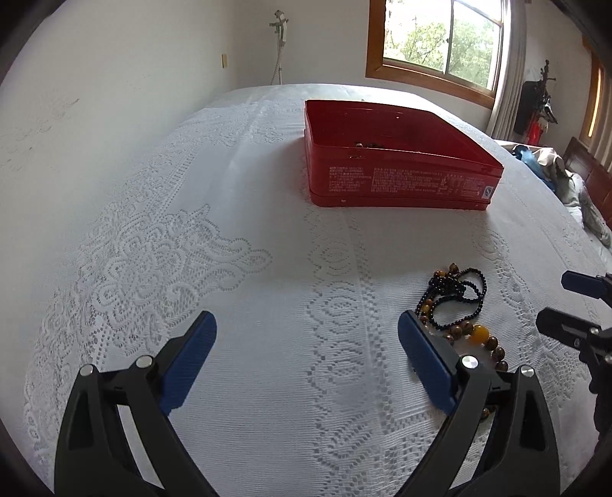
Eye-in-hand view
Query: Checking: how far is pixel (429, 312) from my camera right now (inches)? Reply in plain English.
Result: Seen from the camera, pixel (429, 312) lies at a depth of 6.2 inches.
Query: Along the viewing direction, how far away is pixel (207, 148) (inches)? Reply in plain English.
Result: The range from the camera to pixel (207, 148) is 14.7 inches.
Query: 20 inches — is pixel (337, 67) closer than that to the camera?
Result: No
Query: the camera and pixel (368, 283) less than 10 inches apart?
Result: Yes
Query: Can you tell me whether pixel (387, 141) or pixel (150, 336) is closer to the camera? Reply in plain English.
Result: Between pixel (387, 141) and pixel (150, 336), the one closer to the camera is pixel (150, 336).
Query: I need the actual distance from pixel (150, 336) to pixel (387, 141), not the on-screen one. (in inches) Reply in plain English.
Result: The segment joining pixel (150, 336) and pixel (387, 141) has a length of 17.5 inches.
